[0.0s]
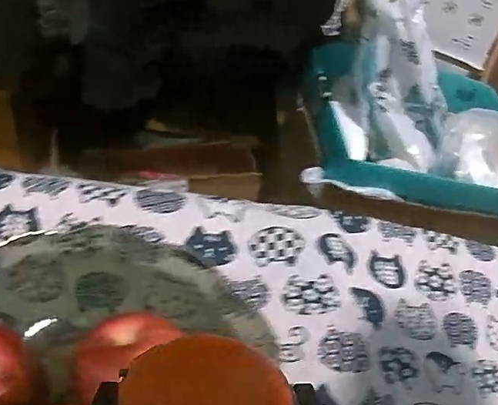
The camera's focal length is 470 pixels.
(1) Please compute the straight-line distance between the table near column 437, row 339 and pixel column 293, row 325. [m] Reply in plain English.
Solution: A string stretched from the table near column 437, row 339 to pixel column 293, row 325 would measure 0.134 metres.
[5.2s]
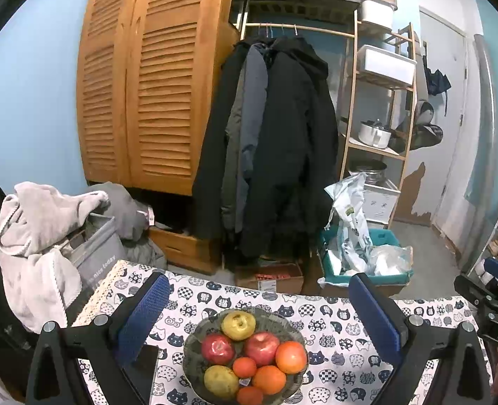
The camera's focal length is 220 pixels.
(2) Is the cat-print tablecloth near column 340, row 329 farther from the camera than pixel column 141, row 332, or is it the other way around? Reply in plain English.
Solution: Comparing how far the cat-print tablecloth near column 340, row 329 and pixel column 141, row 332 are from the camera, the farther is the cat-print tablecloth near column 340, row 329.
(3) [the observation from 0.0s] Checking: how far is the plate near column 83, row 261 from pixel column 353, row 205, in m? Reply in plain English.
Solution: The direct distance between the plate near column 83, row 261 and pixel column 353, row 205 works out to 0.341 metres.
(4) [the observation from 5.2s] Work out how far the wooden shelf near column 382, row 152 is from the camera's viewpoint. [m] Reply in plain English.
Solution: The wooden shelf near column 382, row 152 appears at a camera distance of 0.761 metres.
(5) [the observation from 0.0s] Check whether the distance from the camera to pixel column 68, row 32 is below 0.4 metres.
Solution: No.
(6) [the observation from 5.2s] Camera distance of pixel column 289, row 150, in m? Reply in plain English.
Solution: Pixel column 289, row 150 appears at a camera distance of 0.618 metres.
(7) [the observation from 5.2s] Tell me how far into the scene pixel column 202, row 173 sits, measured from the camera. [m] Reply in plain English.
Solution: The distance between the camera and pixel column 202, row 173 comes out to 0.709 metres.
